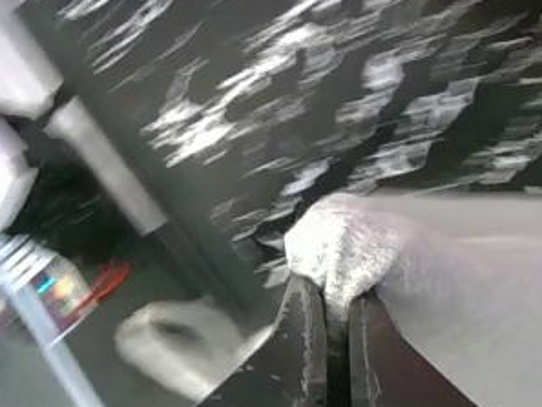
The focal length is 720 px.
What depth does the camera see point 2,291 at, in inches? 24.3 inches.
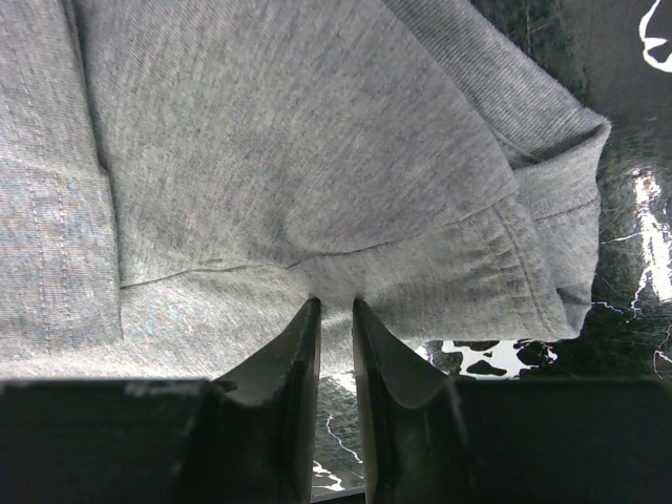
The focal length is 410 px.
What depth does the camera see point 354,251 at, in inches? 5.2 inches.
